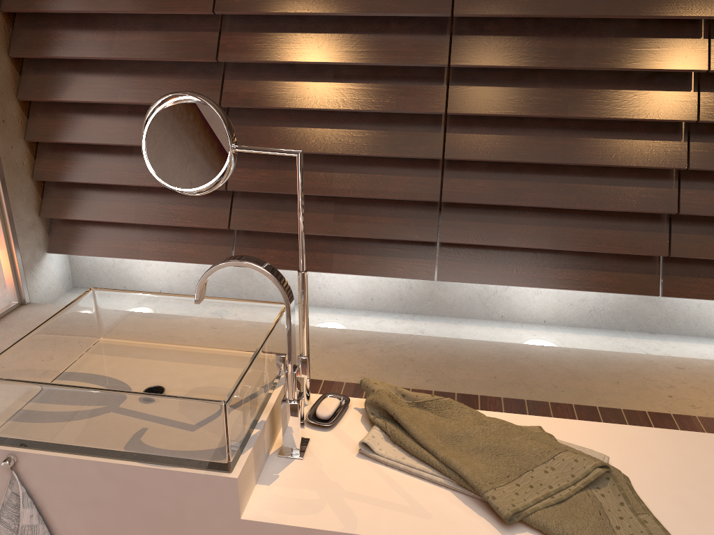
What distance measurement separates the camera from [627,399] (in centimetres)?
232

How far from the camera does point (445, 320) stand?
3.07 metres

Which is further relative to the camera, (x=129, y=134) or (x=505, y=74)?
(x=129, y=134)

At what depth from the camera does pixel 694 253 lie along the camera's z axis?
103 inches

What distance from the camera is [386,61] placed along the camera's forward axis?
2.53 m

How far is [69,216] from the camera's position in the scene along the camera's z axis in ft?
9.97

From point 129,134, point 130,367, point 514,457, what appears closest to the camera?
point 514,457

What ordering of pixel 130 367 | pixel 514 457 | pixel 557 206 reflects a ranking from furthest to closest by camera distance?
pixel 557 206 → pixel 130 367 → pixel 514 457

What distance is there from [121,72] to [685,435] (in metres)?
2.64

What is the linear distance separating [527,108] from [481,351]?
3.38 feet

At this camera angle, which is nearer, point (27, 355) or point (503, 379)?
point (27, 355)

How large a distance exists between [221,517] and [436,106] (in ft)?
6.60

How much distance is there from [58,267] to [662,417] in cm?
291

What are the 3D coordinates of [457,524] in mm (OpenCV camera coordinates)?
(152, 389, 935)

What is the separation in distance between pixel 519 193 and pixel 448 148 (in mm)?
361

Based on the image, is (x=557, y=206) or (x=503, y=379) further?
(x=557, y=206)

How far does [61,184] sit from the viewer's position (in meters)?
3.07

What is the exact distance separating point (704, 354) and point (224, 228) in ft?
7.45

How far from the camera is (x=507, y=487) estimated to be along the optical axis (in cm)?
97

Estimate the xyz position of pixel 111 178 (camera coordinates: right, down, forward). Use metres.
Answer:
(-1.17, -0.42, 2.93)

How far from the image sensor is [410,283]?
3070mm

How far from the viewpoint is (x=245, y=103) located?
2691mm

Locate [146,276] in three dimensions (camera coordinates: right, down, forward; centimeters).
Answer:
(-112, 5, 330)
